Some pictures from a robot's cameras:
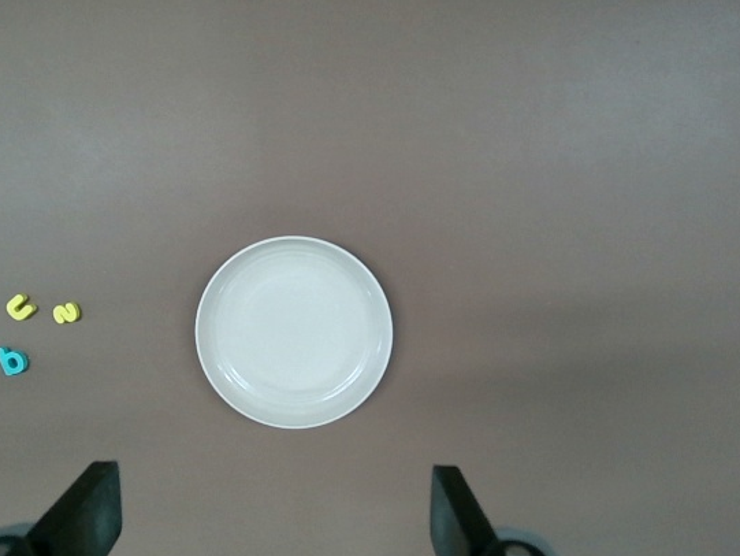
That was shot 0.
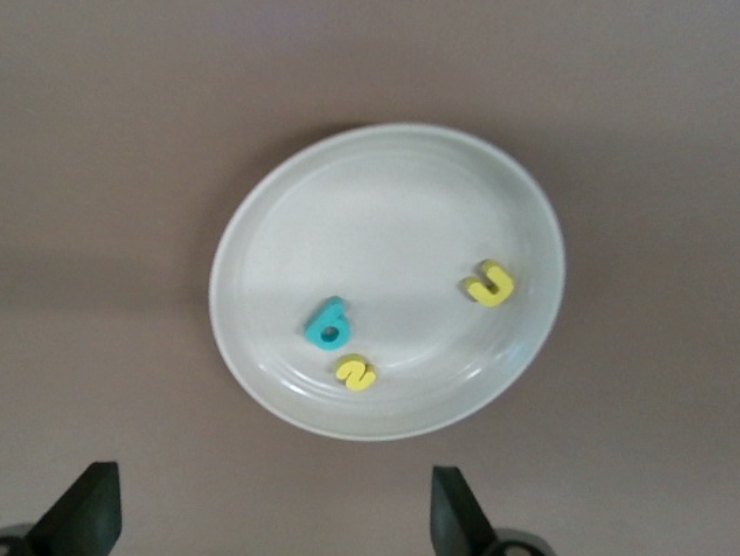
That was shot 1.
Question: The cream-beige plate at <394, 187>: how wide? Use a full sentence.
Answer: The width of the cream-beige plate at <394, 187> is 19.8 cm.

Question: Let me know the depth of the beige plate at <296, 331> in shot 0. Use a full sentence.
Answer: Looking through the camera, the beige plate at <296, 331> in shot 0 is about 55.1 cm away.

